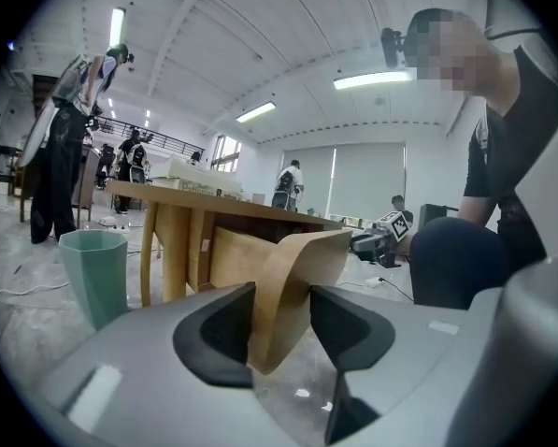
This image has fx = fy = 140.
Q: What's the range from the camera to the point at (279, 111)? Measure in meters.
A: 2.92
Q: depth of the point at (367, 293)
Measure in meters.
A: 0.86
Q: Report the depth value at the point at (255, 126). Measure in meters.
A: 3.75
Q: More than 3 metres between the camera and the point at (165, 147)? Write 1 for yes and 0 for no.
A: 1
